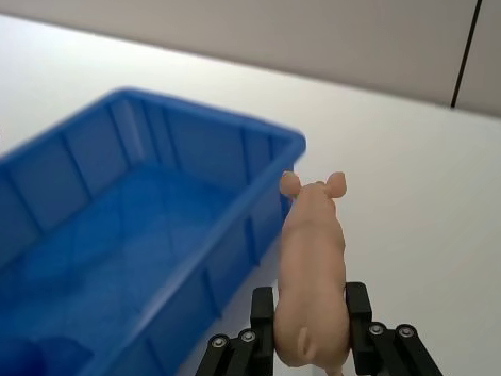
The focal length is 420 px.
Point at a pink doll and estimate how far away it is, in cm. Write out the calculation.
Location: (311, 258)
Edges: (312, 183), (312, 364)
Span in the image = 364 - 183 = 181 px
Physical span: about 7.6 cm
Distance from the camera = focal length * physical span / span in the image = 420 * 7.6 / 181 = 17.6 cm
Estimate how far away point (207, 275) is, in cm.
23.2
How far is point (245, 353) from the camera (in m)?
0.142
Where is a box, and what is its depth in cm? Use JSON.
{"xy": [203, 120], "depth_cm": 32.4}
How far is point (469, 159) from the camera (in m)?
0.394
